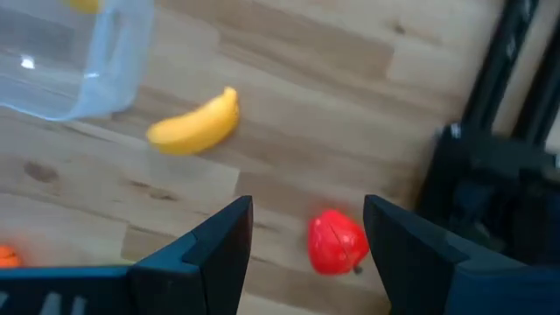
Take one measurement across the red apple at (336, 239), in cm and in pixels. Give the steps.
True size ≈ 5.7 cm
Edge pixels: (334, 209), (340, 274)
Apparent size = √((340 - 334)² + (274 - 209)²) = 65 px
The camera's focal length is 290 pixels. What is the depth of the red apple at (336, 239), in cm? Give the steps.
Distance = focal length · true size / apparent size = 290 · 5.7 / 65 = 25.4 cm
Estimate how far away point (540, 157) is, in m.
0.253
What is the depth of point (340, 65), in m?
0.280
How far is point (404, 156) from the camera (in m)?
0.290
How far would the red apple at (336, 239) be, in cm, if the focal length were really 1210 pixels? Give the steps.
Distance = focal length · true size / apparent size = 1210 · 5.7 / 65 = 106.1 cm
